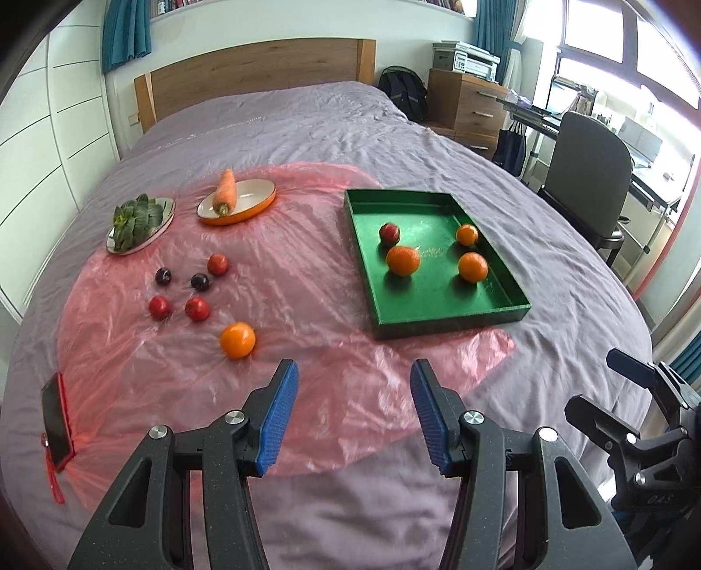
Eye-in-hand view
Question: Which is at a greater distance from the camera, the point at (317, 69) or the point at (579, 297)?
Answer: the point at (317, 69)

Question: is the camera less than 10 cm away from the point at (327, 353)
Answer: no

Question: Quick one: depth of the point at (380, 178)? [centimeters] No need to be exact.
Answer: 59 cm

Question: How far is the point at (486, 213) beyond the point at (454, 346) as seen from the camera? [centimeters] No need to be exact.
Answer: 22 cm

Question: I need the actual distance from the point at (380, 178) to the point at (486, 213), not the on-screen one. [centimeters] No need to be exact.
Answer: 25 cm

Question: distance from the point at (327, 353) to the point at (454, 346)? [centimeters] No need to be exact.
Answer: 14 cm

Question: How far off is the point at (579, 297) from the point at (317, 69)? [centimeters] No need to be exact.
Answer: 178 cm

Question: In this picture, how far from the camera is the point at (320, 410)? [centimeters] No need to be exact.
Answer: 24 cm

